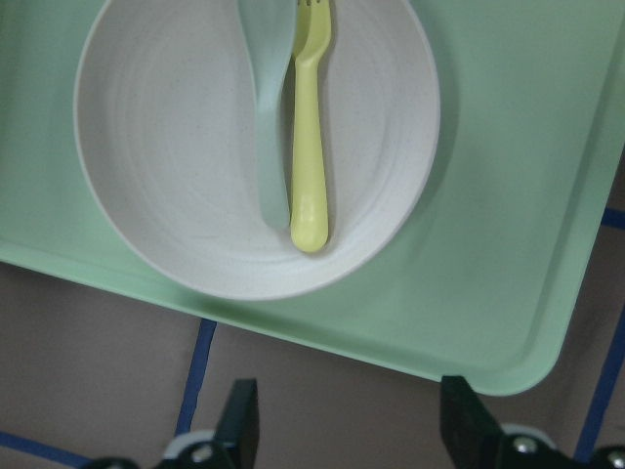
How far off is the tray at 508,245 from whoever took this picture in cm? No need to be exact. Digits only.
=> 27
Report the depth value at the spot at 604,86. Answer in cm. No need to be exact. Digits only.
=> 26
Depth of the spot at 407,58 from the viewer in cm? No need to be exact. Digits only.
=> 24
